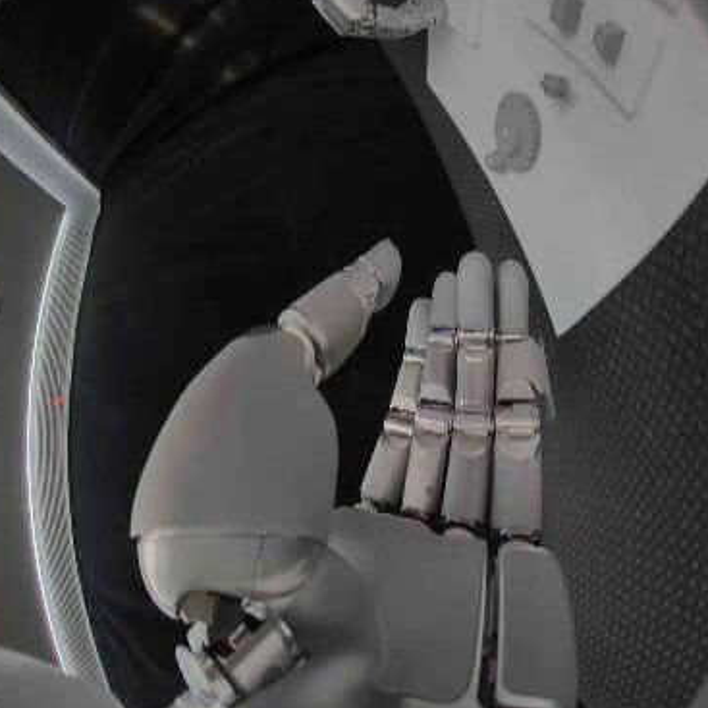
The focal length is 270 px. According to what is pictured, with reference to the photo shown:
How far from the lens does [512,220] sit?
0.708 feet

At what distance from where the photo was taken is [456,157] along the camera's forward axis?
0.31 m

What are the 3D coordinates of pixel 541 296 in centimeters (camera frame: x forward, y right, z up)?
(20.7, 17.2, 4.3)

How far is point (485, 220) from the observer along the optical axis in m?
0.28

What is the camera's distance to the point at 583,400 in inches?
6.61

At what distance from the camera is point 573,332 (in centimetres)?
17.1

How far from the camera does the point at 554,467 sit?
0.21 m

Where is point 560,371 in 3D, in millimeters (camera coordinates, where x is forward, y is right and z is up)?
(194, 184, -11)

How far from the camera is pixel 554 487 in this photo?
21.4 cm

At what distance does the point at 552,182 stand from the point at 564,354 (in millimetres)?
113

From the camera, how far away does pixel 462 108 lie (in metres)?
0.24

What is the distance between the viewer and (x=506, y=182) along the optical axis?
0.21m

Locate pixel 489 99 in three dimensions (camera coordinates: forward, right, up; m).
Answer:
(0.185, 0.127, 0.190)
